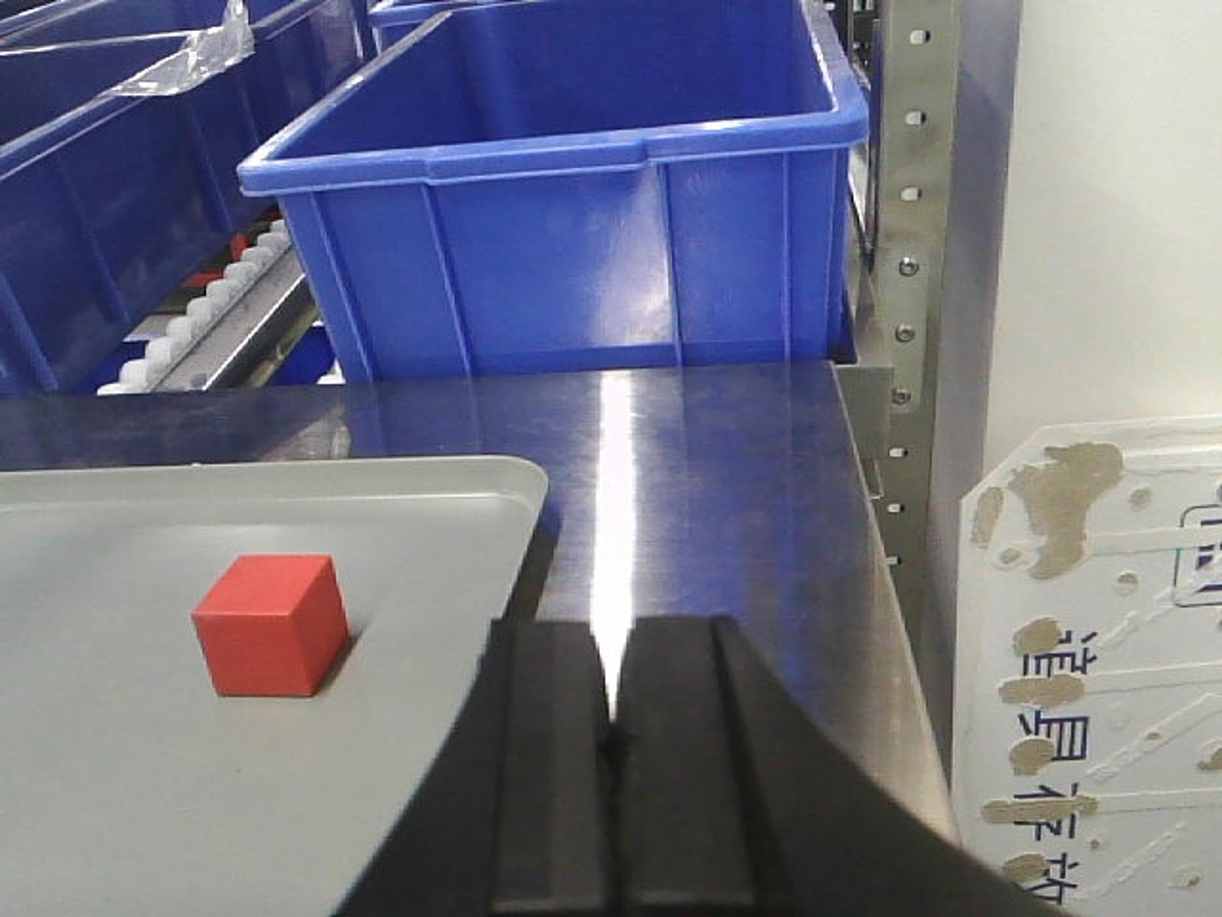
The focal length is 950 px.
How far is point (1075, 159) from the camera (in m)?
0.703
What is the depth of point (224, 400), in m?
0.593
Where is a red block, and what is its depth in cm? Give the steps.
Position in the image: (270, 621)
Endpoints: (195, 625), (346, 625)
Size in the image = 346 − 195 = 151 px
Actual size ≈ 5.1 cm
Depth = focal length × actual size / size in the image = 950 × 5.1 / 151 = 32.1 cm
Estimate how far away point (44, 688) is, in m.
0.346
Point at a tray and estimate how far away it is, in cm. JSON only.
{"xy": [159, 793], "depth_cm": 29.6}
